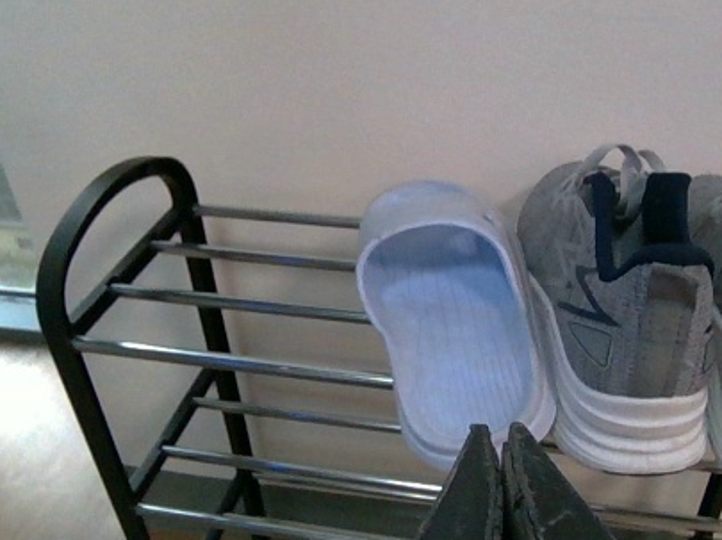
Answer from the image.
(1) Report the longest visible dimension of the matching grey knit sneaker @ column 623, row 278. (Unit: mm) Reply in plain English.
Solution: It's 175 mm long.
